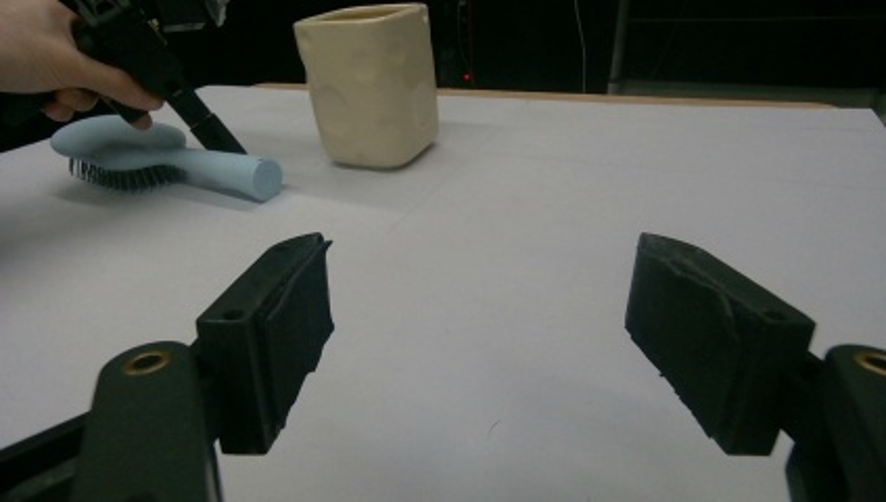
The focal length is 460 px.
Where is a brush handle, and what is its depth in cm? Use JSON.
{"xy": [222, 172], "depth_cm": 33.4}
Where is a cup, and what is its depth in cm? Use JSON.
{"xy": [364, 44], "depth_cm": 29.8}
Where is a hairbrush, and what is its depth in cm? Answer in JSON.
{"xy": [128, 160], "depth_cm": 35.5}
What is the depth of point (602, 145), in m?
0.36
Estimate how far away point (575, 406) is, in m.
0.16
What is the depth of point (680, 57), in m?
1.52
